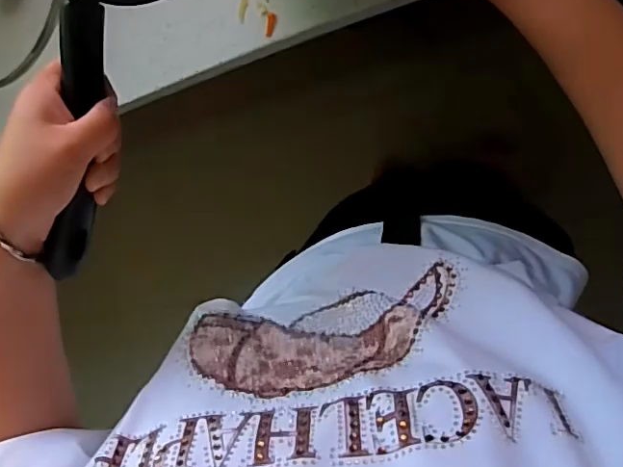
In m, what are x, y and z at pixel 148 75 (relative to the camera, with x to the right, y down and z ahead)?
(-0.168, -0.161, 0.582)

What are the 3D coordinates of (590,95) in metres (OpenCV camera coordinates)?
(0.148, -0.068, 0.282)

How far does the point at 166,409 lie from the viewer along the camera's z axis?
299 mm

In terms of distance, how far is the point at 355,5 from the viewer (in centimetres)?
50.9

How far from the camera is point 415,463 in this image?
0.757 ft

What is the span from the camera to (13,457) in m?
0.31

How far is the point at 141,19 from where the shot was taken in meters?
0.57

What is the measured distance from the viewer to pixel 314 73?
132.5cm

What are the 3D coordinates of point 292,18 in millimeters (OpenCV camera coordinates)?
(-16, -198, 529)

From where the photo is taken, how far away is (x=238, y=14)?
1.769 ft

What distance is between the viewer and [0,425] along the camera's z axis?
330 millimetres

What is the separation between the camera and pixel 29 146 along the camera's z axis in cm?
28.1
